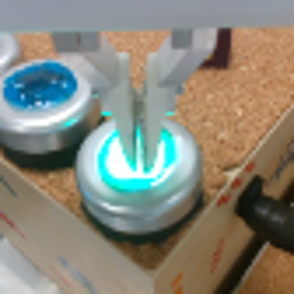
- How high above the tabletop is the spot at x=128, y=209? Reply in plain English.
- Its height is 1.3 in.
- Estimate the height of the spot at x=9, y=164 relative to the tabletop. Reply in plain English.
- It's 0.0 in up.
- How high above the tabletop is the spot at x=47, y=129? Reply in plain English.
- It's 1.3 in up.
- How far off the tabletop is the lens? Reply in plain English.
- It's 7.2 in up.
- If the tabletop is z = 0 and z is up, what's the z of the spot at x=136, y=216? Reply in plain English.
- Its height is 1.1 in.
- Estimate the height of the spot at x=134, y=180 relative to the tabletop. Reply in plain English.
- It's 1.5 in up.
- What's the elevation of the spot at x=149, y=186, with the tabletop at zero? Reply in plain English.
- Its height is 1.4 in.
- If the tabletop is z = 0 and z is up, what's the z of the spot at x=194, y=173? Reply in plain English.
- It's 1.3 in up.
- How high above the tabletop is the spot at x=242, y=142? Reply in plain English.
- Its height is 0.0 in.
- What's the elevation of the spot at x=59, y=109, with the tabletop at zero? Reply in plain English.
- Its height is 1.5 in.
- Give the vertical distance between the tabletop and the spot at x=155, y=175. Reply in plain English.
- It's 1.4 in up.
